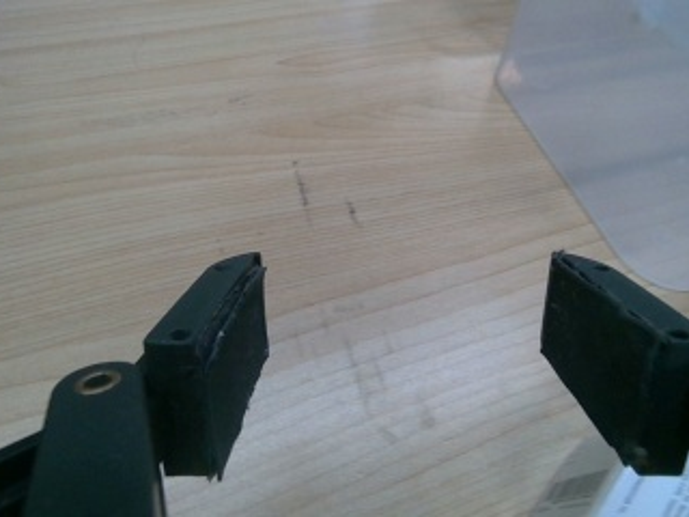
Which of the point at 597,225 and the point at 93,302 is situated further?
the point at 597,225

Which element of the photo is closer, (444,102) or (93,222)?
(93,222)

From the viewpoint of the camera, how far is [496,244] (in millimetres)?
221

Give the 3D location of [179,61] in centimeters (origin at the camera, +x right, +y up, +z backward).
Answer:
(-9.7, 11.7, -27.9)

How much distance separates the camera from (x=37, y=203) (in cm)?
22.1

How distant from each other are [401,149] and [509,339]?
0.114 metres

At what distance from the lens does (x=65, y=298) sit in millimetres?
197

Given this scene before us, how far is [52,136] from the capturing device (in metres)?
0.243

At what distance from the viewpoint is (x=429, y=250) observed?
0.713 ft

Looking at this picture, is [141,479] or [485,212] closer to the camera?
[141,479]

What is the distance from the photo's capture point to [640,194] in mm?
207

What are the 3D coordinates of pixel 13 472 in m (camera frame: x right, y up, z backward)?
(-0.044, -0.029, -0.063)

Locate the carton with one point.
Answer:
[642, 494]

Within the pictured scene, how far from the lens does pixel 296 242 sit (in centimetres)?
21.7

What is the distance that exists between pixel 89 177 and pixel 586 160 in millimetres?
245

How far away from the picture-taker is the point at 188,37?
0.290m

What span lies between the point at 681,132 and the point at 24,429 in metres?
0.275

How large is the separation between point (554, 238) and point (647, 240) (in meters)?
0.040
